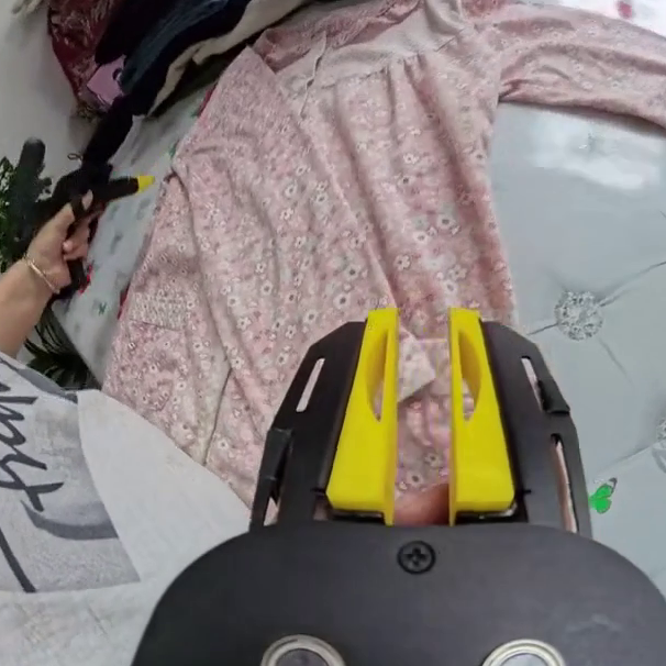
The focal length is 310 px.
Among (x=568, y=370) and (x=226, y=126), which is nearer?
(x=568, y=370)

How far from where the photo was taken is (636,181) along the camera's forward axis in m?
0.150

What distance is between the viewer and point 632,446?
14.3cm

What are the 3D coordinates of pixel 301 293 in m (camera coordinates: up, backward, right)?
(0.034, -0.279, -0.029)

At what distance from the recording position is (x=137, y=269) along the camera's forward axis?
0.453 metres

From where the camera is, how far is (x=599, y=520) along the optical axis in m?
0.147

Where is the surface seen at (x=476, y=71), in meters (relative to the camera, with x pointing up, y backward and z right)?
(0.248, -0.207, 0.122)

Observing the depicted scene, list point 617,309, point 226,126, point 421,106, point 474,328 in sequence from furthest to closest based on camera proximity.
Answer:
point 226,126 > point 421,106 > point 617,309 > point 474,328

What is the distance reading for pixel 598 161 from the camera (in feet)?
0.549

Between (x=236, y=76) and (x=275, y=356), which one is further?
(x=236, y=76)

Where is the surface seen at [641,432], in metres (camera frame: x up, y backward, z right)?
(-0.077, -0.141, 0.212)

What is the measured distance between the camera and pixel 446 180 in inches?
8.81

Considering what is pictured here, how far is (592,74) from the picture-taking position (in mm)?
163

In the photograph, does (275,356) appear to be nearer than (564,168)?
No

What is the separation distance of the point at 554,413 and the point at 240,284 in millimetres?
304

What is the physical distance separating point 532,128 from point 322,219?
210 mm

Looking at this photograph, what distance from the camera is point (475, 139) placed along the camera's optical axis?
0.666 feet

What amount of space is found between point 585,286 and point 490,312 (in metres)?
0.076

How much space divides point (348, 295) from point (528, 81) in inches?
10.71

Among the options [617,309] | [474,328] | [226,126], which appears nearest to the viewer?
[474,328]

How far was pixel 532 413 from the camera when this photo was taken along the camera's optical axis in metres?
0.066

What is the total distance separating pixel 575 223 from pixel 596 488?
0.203 meters

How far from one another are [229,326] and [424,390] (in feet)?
0.688
